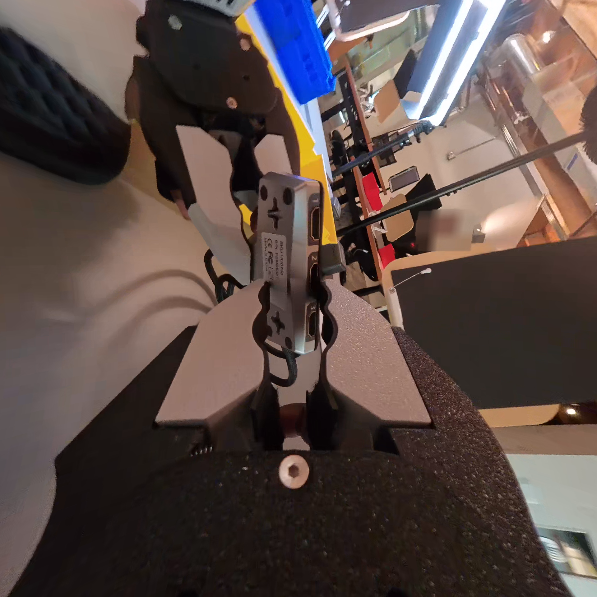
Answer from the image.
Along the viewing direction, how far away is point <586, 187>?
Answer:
Close to 255.7 centimetres.
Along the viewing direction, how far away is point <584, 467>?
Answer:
Close to 312.1 centimetres.
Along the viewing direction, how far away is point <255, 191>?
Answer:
Close to 17.3 centimetres.
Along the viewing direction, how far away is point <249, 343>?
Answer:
Close to 8.6 centimetres.
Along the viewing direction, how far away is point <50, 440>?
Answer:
Close to 14.7 centimetres.
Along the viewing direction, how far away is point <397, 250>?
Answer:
Close to 225.3 centimetres.
